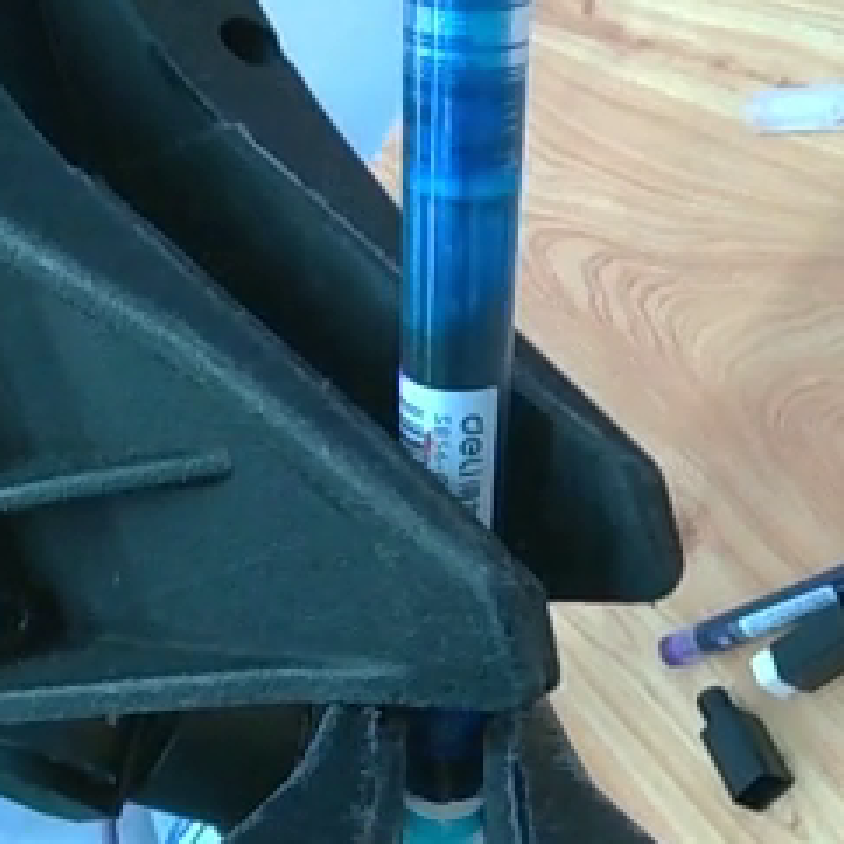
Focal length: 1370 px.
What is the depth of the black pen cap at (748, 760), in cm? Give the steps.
True span ~ 3.3 cm
Opposite edges: (712, 688), (770, 804)
Span in the image = sqrt((770 - 712)**2 + (804 - 688)**2) = 130 px
Depth = focal length * true span / span in the image = 1370 * 3.3 / 130 = 34.8 cm
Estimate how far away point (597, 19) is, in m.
0.557
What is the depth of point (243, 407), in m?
0.117
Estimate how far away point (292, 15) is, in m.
0.691
